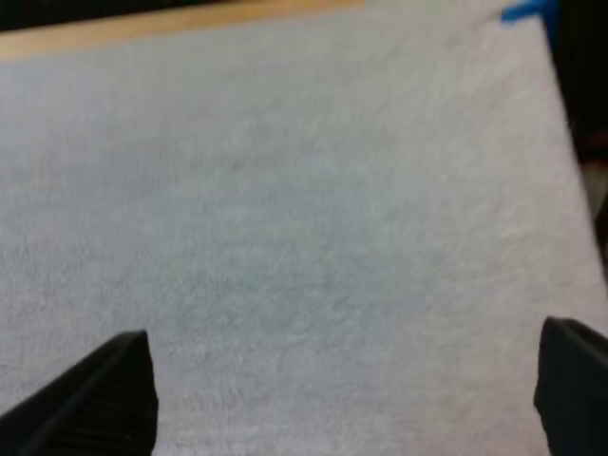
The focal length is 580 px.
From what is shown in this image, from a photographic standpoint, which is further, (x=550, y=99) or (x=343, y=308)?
(x=550, y=99)

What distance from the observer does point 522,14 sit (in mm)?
578

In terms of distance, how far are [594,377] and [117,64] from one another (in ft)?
2.086

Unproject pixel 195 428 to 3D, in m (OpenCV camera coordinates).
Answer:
(-0.084, 0.139, 0.421)

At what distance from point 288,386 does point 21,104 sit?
1.432ft

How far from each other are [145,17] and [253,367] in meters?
0.443

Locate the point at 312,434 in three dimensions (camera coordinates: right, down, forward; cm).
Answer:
(0.1, 13.9, 40.7)

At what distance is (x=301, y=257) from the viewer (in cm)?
48.1

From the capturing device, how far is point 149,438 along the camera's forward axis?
106mm

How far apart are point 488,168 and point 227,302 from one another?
0.248m

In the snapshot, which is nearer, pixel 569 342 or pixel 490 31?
pixel 569 342

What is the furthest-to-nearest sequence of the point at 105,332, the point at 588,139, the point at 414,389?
the point at 588,139, the point at 105,332, the point at 414,389

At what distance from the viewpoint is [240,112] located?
0.574m

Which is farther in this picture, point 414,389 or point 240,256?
point 240,256

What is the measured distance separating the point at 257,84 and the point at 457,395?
358 mm

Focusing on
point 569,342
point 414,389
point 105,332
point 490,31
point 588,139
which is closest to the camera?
point 569,342

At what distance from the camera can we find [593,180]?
3.925 ft

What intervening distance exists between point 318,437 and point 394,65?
14.19 inches

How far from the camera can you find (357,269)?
1.534ft

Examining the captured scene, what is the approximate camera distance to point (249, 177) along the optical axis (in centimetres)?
53.2

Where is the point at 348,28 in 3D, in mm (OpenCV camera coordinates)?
(39, -219, 608)

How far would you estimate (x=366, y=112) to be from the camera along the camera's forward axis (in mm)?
549

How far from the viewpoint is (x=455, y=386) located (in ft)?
1.341
